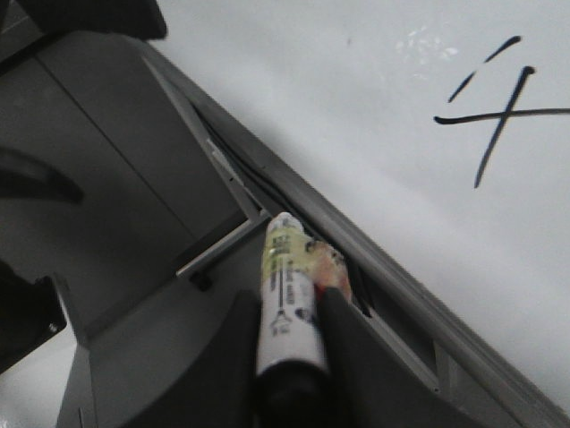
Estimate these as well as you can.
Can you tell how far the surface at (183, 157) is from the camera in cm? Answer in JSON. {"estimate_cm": 110.2}
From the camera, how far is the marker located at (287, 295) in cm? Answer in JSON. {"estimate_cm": 10.4}
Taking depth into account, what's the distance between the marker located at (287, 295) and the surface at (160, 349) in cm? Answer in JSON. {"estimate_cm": 128.4}
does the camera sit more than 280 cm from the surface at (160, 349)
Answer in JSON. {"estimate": false}
